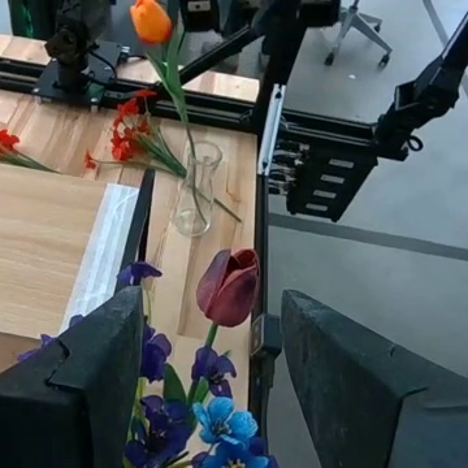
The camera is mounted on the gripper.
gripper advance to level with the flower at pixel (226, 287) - 115 millimeters
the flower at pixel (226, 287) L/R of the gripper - right
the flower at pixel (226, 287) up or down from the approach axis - down
